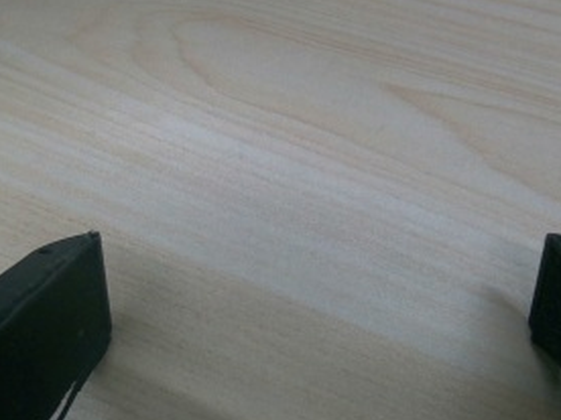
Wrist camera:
straight-line distance the spot at pixel column 316, row 15 to the spot at pixel column 49, row 276 (inches) ... 5
straight-line distance the spot at pixel column 198, row 167 to the spot at pixel column 547, row 283 (inches) ... 3
straight-line distance the spot at pixel column 464, row 27 to the spot at pixel column 185, row 398 (inches) ... 5
